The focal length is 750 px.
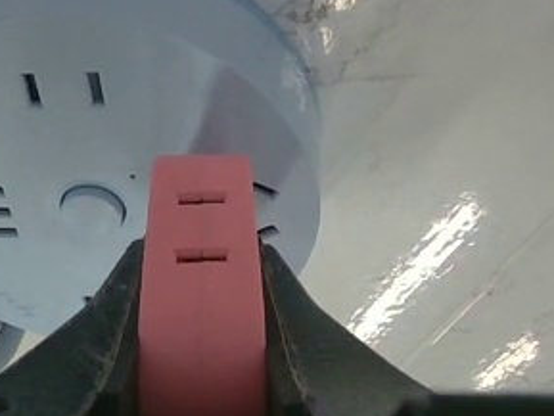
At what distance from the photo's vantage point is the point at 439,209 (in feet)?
0.66

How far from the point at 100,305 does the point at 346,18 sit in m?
0.09

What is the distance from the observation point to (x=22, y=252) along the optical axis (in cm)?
17.2

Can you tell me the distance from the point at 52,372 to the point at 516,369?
200mm

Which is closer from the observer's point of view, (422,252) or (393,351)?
(422,252)

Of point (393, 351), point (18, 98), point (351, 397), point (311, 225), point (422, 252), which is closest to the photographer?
point (351, 397)

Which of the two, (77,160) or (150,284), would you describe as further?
(77,160)

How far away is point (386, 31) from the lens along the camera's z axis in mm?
162

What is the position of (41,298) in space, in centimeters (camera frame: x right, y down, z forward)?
(-5.8, 2.2, 18.3)

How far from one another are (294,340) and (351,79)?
90 millimetres

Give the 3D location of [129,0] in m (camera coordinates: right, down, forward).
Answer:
(-0.028, -0.039, 0.136)

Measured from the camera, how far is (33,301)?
7.27 inches

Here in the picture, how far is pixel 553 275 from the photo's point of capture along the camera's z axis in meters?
0.22

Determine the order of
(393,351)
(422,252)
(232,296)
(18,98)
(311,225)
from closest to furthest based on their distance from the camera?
(232,296), (18,98), (311,225), (422,252), (393,351)

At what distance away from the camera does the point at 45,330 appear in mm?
193

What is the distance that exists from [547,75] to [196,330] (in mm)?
109

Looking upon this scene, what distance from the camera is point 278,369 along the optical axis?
0.09 m

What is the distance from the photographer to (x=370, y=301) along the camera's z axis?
0.23 meters

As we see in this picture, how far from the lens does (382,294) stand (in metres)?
0.23

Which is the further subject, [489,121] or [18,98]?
[489,121]

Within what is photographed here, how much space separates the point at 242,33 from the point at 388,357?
13.9 centimetres

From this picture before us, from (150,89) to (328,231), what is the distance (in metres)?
0.08

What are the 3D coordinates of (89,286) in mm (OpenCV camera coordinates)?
(-45, 19, 180)
